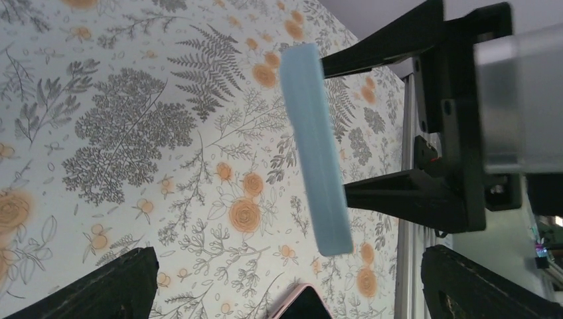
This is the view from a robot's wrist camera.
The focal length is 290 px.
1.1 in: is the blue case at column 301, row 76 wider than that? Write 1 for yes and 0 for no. 0
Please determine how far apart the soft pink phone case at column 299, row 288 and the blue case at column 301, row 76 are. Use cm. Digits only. 28.8
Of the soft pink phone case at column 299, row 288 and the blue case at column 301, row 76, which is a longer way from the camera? soft pink phone case
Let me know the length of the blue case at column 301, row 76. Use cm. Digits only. 7.1
